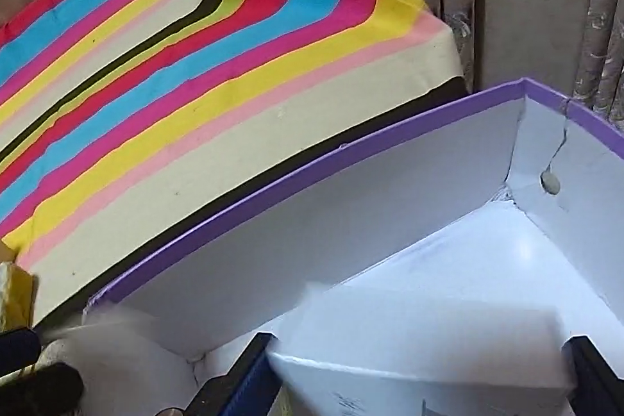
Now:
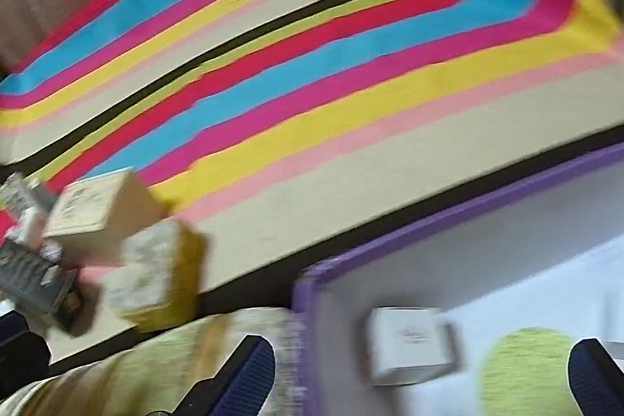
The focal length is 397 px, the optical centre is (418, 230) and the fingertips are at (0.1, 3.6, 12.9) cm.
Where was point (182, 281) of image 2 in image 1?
[11, 319]
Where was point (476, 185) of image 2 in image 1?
[237, 194]
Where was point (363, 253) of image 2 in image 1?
[126, 277]
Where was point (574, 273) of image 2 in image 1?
[387, 275]
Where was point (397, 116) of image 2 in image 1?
[184, 138]
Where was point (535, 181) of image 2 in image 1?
[287, 178]
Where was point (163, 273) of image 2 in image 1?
out of view
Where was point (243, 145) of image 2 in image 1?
[72, 185]
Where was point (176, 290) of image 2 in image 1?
[3, 328]
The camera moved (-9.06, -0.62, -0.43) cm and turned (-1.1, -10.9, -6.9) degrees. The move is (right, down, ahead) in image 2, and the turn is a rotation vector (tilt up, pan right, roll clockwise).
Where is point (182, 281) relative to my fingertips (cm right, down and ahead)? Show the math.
Same point in image 1: (11, 319)
Lens distortion: too large to triangulate
Depth by eye ≈ 19.1 cm
Right of the camera ≈ -13.1 cm
Down from the camera ≈ 2.8 cm
Offset = (right, down, depth) - fingertips = (-13.1, 2.8, 19.1) - (0.1, 3.6, 12.9) = (-13.2, -0.8, 6.2) cm
Would closing now pinch that exact spot? no
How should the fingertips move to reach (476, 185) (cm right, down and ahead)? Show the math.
Same point in image 1: (237, 194)
Lens distortion: too large to triangulate
Depth by eye ≈ 21.6 cm
Right of the camera = (x - centre x) × depth / focal length = (476 - 418) × 21.6 / 397 = 3.2 cm
Down from the camera = (y - centre y) × depth / focal length = (185 - 230) × 21.6 / 397 = -2.4 cm
Offset = (right, down, depth) - fingertips = (3.2, -2.4, 21.6) - (0.1, 3.6, 12.9) = (3.1, -6.0, 8.7) cm
Would closing now pinch that exact spot? no
